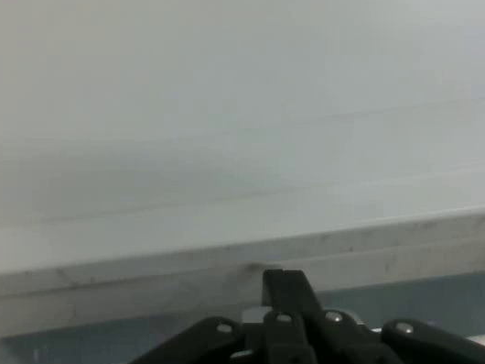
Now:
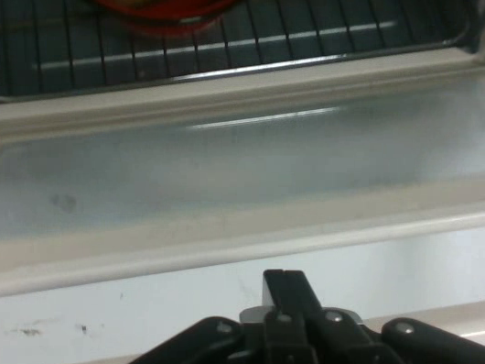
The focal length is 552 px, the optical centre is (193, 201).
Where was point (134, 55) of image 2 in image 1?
hidden
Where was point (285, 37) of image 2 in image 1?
hidden
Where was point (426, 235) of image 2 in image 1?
out of view
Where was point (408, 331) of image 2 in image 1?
on the gripper
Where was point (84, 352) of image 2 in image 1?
out of view
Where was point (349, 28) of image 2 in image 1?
hidden
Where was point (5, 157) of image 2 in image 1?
out of view
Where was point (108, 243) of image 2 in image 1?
out of view
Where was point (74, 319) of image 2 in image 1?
out of view
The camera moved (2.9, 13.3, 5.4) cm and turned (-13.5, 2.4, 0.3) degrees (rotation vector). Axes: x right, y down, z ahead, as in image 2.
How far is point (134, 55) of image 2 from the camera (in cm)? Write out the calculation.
In image 1: hidden, so can't triangulate
Depth ~ 43.0 cm
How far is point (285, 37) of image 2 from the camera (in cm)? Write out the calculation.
In image 1: hidden, so can't triangulate
Depth ~ 43.6 cm
